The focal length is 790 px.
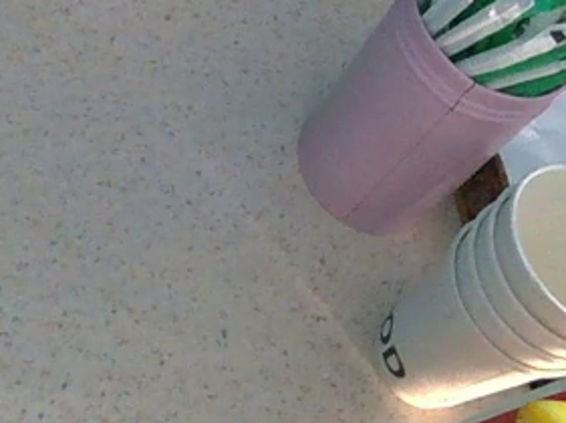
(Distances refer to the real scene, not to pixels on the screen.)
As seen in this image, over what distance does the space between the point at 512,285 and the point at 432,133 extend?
0.11 metres

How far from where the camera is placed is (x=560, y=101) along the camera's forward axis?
2.015ft

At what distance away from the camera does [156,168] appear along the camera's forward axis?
1.603 ft

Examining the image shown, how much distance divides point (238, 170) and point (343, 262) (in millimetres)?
90

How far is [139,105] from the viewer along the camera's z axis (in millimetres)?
507

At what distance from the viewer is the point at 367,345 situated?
0.49 meters

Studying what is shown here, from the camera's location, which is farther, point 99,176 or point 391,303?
point 391,303

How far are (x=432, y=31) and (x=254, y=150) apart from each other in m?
0.16

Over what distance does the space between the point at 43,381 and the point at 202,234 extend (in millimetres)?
130

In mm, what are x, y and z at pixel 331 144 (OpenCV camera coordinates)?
(30, -43, 496)

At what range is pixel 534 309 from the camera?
0.35 meters

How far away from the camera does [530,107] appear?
1.363ft

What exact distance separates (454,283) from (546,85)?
0.11 metres

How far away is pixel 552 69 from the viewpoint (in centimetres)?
36.6

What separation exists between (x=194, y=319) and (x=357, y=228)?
0.13m

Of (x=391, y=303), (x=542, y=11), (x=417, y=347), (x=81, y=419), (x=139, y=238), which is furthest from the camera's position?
(x=391, y=303)

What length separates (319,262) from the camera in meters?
0.50

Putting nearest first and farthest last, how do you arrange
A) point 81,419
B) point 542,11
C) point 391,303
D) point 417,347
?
point 542,11, point 81,419, point 417,347, point 391,303

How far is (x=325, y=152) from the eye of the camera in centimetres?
50.4

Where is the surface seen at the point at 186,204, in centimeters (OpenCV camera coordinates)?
(-6.0, -0.5, 48.5)

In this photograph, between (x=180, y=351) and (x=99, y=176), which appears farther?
(x=99, y=176)

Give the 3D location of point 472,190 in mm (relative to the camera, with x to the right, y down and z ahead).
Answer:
(129, -15, 549)
